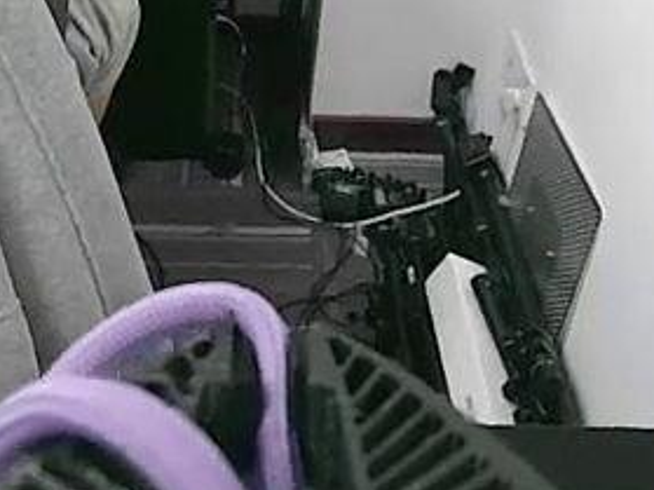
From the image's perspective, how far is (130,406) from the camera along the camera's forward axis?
0.360 feet

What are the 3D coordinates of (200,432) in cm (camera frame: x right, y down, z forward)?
(-1.4, 2.0, 11.8)

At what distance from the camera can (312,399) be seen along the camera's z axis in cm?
12.3

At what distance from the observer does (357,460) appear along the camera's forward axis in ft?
0.35

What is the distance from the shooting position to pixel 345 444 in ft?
0.37

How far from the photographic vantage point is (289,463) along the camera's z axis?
12.6cm

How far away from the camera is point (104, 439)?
4.25 inches

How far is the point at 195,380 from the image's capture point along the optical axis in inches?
4.89

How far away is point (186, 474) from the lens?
107 millimetres

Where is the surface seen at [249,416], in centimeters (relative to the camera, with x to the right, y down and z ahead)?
(-0.9, 2.0, 12.7)
